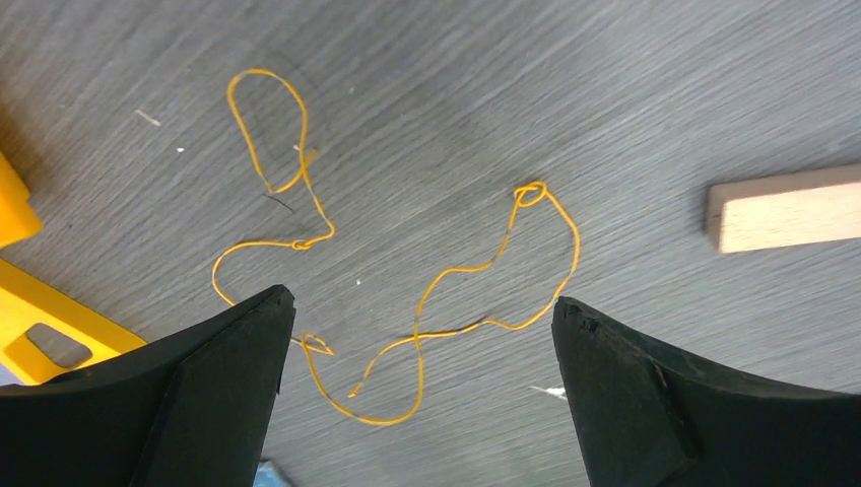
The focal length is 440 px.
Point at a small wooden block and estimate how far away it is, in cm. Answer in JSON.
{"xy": [787, 210], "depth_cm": 16.3}
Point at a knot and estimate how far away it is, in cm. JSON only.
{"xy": [536, 187], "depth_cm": 18.5}
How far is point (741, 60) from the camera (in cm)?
15.2
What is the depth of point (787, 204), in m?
0.162
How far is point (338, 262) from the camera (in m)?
0.220
